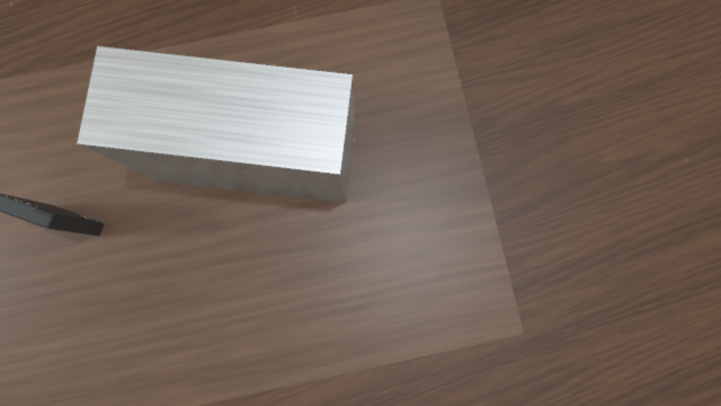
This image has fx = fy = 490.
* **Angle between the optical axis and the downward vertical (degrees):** 8
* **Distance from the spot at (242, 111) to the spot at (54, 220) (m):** 0.13
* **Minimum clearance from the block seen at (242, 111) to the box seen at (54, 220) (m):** 0.04
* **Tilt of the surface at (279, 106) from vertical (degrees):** 90
